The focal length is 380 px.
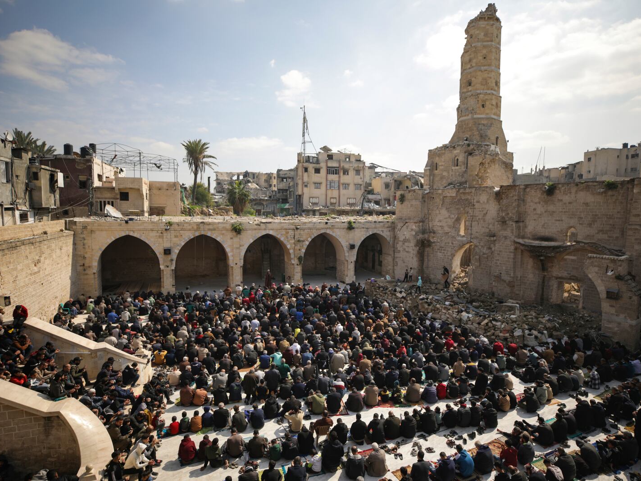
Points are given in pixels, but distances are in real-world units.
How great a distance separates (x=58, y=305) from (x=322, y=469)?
1445cm

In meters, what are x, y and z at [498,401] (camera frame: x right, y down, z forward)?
(4.47, 4.05, 9.33)

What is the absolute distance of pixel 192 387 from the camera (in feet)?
33.0

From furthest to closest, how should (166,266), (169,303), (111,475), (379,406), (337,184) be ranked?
(337,184), (166,266), (169,303), (379,406), (111,475)

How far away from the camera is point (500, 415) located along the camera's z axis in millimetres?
9287

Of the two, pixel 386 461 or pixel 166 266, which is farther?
pixel 166 266

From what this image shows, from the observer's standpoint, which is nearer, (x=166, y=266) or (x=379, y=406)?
(x=379, y=406)

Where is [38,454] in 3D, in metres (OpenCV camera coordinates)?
(-5.30, 4.01, 7.16)

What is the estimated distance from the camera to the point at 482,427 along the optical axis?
8622mm

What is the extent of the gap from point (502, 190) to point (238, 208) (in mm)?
27938

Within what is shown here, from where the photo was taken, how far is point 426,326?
14.0 meters

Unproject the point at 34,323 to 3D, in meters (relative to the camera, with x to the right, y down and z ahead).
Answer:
(-7.75, 2.25, 10.31)

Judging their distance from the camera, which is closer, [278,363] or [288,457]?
[288,457]

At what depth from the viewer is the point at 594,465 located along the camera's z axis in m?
7.15

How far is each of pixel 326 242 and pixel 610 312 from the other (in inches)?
770

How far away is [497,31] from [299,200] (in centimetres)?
2556

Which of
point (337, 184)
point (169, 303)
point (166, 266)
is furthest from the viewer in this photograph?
point (337, 184)

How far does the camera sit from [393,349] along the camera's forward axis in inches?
476

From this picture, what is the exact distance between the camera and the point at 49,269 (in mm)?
15625

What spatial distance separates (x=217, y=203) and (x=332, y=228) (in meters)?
34.1

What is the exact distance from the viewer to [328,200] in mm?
44083

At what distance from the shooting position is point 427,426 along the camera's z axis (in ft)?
28.1

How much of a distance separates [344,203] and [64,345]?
36.4 metres
